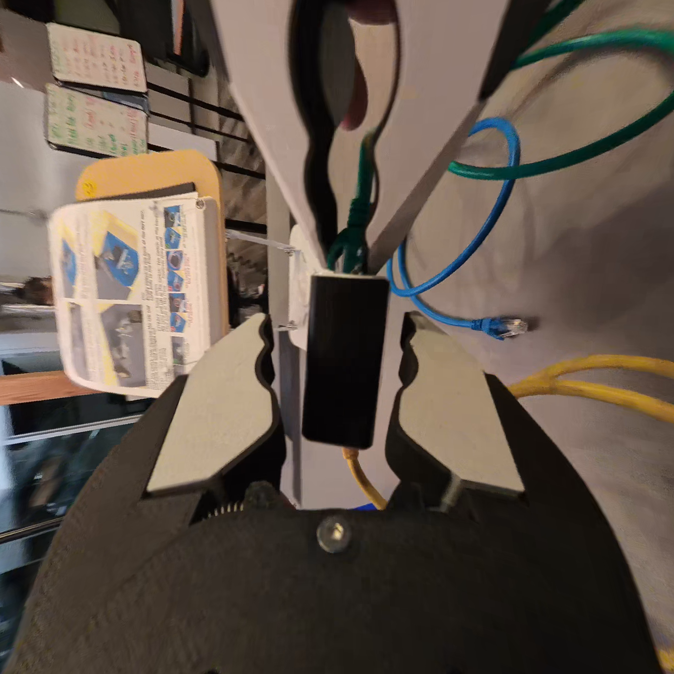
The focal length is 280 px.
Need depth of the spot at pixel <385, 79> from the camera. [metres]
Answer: around 0.315 metres
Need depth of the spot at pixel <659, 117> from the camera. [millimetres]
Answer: around 135 millimetres
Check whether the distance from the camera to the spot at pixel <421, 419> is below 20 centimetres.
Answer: yes
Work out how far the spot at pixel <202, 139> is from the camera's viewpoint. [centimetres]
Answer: around 410.6 centimetres
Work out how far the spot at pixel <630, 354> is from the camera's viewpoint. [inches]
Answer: around 6.3 inches
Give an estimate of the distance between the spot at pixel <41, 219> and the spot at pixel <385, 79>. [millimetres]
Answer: around 4785 millimetres
